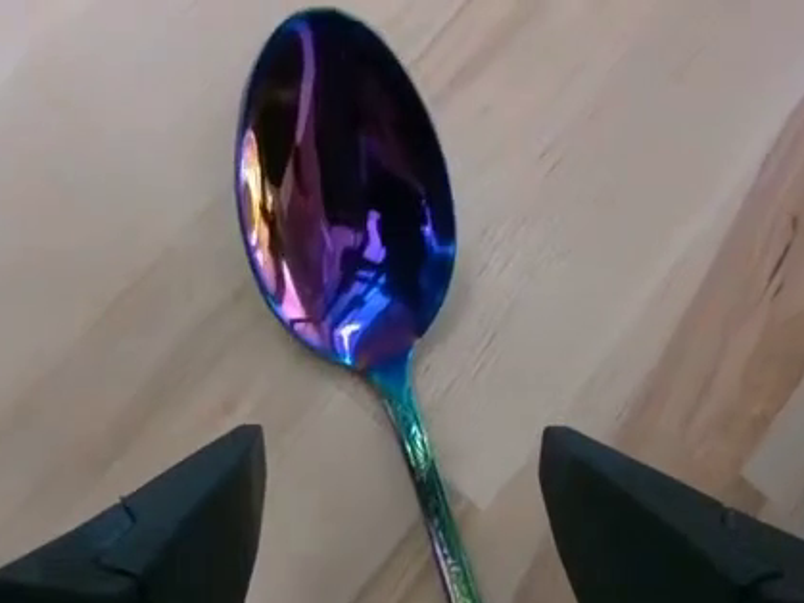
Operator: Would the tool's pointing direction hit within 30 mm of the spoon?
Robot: nope
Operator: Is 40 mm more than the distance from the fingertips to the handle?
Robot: yep
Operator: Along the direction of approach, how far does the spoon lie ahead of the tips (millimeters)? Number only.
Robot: 19
